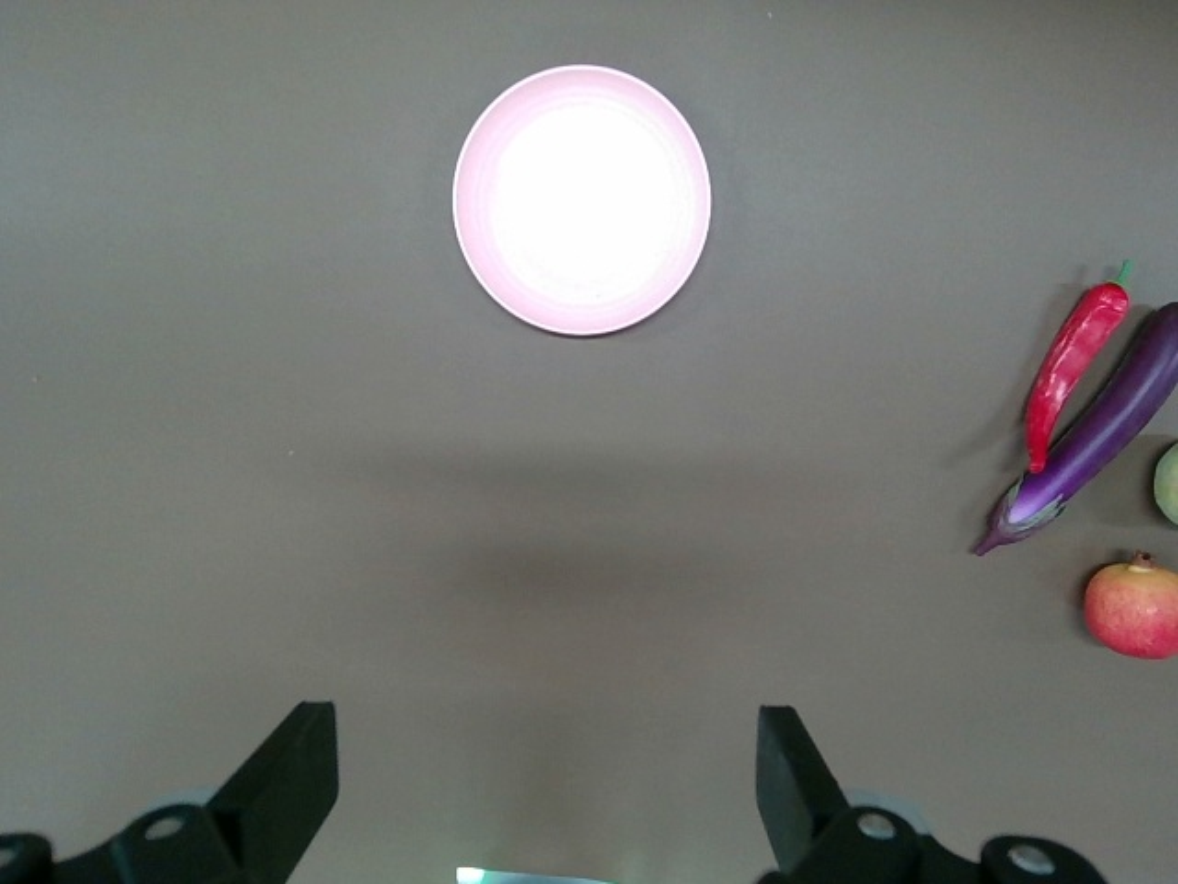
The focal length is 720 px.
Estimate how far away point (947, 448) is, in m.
0.600
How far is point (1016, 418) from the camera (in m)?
0.595
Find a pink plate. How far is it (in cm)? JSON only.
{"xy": [584, 201], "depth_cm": 55.5}
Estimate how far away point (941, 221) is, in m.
0.563
